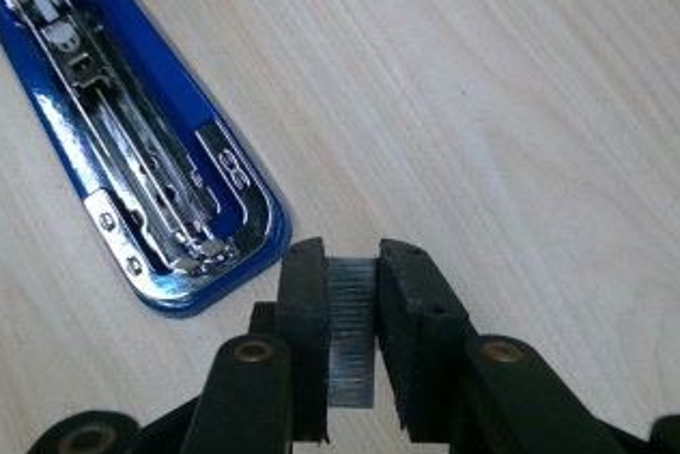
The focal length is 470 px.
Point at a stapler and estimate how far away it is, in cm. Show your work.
Location: (140, 153)
Edge pixels: (67, 169), (197, 86)
Span in the image = √((197 - 67)² + (169 - 86)²) = 154 px
Actual span ≈ 5.3 cm
Distance from the camera = focal length · actual span / span in the image = 470 · 5.3 / 154 = 16.2 cm
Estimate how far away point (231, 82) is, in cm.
17.4
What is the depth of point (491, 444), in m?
0.06
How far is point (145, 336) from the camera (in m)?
0.16
